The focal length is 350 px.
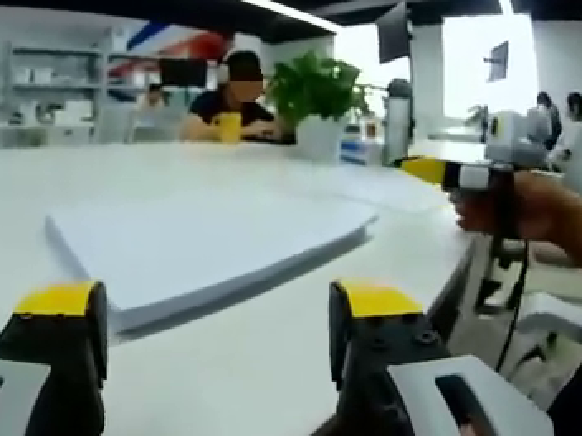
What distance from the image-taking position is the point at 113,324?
195mm

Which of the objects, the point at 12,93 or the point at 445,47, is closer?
the point at 12,93

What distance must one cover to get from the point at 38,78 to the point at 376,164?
4.968m

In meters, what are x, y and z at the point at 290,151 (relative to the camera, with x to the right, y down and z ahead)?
(-0.001, -0.235, 1.224)

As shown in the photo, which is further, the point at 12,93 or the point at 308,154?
the point at 12,93

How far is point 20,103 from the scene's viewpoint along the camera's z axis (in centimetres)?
367.0

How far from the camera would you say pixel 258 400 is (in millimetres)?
157

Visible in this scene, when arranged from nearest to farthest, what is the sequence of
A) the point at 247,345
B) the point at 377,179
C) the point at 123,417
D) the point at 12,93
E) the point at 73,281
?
the point at 123,417
the point at 247,345
the point at 73,281
the point at 377,179
the point at 12,93

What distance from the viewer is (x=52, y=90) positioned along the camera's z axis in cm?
400.6

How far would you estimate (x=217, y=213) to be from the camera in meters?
0.390

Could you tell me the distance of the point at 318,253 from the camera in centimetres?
32.3

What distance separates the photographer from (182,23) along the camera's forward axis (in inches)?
204.05

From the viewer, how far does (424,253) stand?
1.149ft

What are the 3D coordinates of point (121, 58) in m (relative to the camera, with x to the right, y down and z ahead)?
(-2.607, -2.446, 4.557)

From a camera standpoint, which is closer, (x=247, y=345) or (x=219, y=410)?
(x=219, y=410)

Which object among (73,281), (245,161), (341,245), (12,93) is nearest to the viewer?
(73,281)

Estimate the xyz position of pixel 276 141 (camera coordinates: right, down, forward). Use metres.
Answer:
(-0.061, -0.343, 1.542)

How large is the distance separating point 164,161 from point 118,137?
1821 millimetres

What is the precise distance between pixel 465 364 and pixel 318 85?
3.088 feet

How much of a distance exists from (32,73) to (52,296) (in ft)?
17.441

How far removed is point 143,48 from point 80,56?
1071mm

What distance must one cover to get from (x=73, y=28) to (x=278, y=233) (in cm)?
564.5

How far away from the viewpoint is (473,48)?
473.5 centimetres
